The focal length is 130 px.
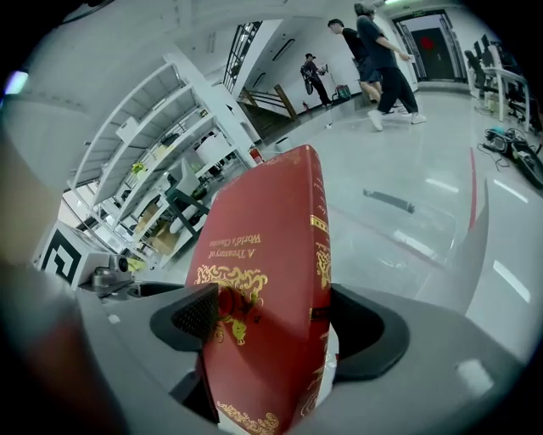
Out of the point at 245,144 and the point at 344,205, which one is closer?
the point at 344,205

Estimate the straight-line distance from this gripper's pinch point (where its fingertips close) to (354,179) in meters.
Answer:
0.983

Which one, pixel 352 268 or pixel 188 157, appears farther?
pixel 188 157

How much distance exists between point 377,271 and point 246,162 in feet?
6.367

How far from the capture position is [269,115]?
391.1 cm

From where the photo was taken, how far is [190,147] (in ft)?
5.135

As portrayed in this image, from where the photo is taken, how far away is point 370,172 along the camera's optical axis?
75.9 centimetres

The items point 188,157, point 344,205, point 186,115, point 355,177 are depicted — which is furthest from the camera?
point 186,115

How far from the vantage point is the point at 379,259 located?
0.415 metres

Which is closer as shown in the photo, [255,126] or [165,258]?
[165,258]

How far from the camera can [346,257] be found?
503 millimetres

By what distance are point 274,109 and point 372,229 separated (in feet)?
17.165

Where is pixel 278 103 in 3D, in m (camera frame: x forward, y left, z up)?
(3.430, -0.253, 3.983)

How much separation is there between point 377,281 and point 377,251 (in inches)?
5.14

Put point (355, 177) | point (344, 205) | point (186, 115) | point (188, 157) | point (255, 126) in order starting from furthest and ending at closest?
1. point (255, 126)
2. point (186, 115)
3. point (188, 157)
4. point (355, 177)
5. point (344, 205)

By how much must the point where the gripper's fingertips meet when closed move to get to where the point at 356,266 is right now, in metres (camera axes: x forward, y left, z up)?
(0.349, -0.357, -0.130)

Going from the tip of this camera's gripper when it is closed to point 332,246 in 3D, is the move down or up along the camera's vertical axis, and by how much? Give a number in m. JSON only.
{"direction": "down", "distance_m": 0.068}

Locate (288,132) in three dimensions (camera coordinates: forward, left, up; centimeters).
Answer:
(193.5, -30.2, 151.3)

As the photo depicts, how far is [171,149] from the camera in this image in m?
1.017

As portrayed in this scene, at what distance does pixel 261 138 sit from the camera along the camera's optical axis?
11.527ft

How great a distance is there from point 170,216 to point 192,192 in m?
1.619

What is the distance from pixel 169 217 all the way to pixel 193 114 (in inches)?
66.52

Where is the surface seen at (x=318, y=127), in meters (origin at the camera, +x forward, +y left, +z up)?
(2.028, -0.893, 1.783)

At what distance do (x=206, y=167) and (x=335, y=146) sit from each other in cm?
148.9

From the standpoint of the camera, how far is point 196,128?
1039 mm

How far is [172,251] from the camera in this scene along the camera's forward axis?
1432 millimetres

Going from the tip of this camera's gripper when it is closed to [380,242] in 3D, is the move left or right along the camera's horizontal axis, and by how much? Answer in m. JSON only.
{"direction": "right", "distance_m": 0.475}
